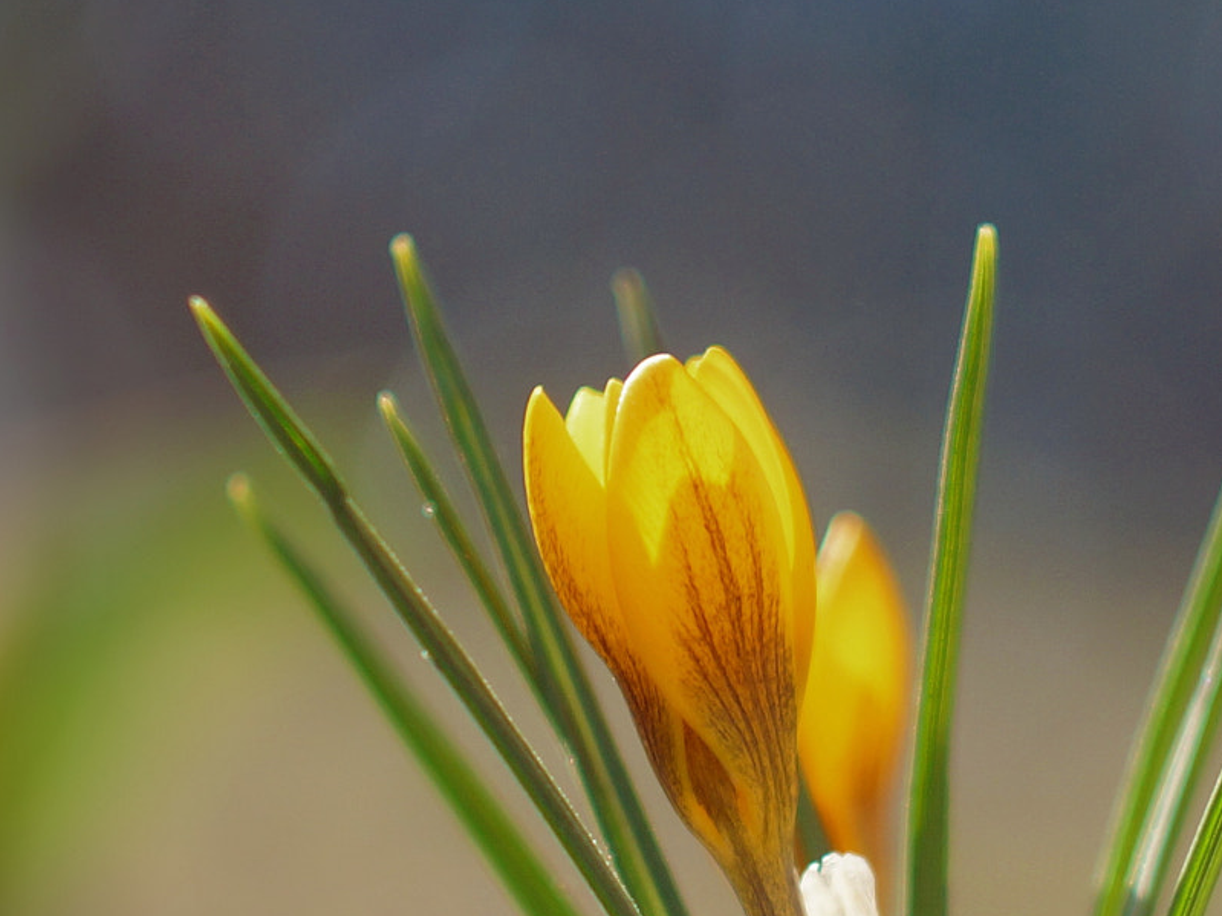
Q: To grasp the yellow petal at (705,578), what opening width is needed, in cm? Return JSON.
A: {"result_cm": 1.0}
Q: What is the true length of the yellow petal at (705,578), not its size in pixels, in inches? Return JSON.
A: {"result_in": 1.2}
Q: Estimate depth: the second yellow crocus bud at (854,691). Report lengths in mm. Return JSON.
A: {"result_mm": 204}
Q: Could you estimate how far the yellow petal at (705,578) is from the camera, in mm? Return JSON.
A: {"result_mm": 179}
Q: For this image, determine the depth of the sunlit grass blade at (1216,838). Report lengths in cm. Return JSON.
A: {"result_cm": 17.6}
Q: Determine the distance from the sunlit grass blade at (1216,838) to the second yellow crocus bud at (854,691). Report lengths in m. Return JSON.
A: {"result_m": 0.034}
